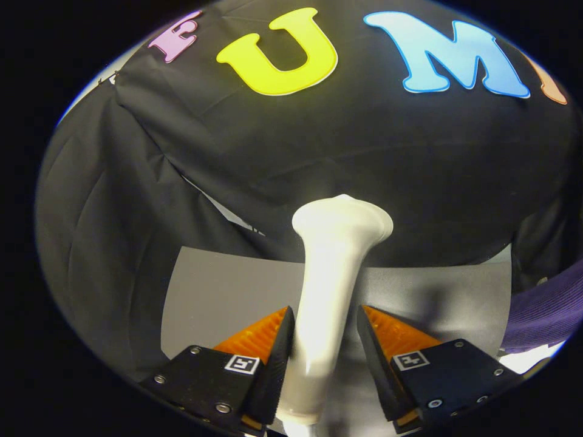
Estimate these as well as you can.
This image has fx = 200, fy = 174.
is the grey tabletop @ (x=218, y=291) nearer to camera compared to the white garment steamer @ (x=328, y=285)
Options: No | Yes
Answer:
No
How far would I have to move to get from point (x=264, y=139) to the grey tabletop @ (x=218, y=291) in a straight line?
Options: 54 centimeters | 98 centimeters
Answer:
54 centimeters
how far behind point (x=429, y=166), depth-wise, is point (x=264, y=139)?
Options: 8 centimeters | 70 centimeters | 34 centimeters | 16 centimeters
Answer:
16 centimeters
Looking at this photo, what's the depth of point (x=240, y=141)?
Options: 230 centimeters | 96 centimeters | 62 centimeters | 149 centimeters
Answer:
62 centimeters
